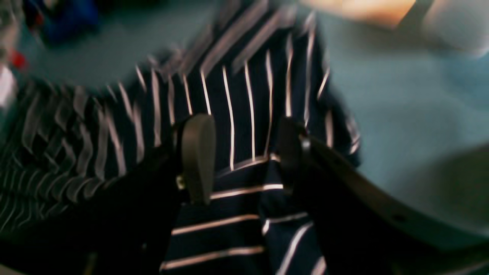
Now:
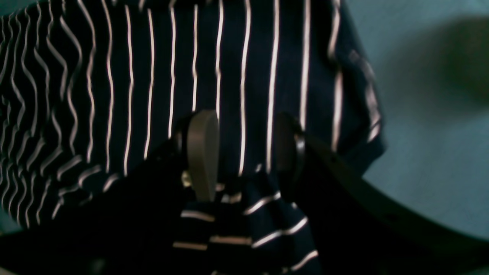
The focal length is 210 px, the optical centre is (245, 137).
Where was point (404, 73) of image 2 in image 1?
[409, 193]
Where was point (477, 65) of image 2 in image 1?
[469, 188]
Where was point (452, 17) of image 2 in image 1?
[437, 148]
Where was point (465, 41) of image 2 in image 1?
[453, 167]
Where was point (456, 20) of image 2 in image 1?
[441, 150]
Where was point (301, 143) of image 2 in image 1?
on the gripper
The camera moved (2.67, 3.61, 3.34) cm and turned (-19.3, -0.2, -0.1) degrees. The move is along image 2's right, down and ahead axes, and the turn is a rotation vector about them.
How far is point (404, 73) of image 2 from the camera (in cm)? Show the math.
Match in image 1: (409, 193)
Lens distortion: small
With the camera's turn undone = (409, 193) rotated by (19.3, 0.2, 0.1) degrees = (405, 121)
Parallax in y = 121 - 73 = 48 px
Pixels from centre = 121 - 137 = -16 px
Depth = (focal length · move down - pixels from centre · move ahead) / parallax = (210 · 3.61 - (-16) · 3.34) / 48 = (758.1 - (-53.44)) / 48 = 811.54 / 48 = 16.9 cm
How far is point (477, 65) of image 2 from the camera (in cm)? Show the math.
Match in image 1: (469, 188)
Lens distortion: too large to triangulate
Depth by eye ≈ 15.1 cm
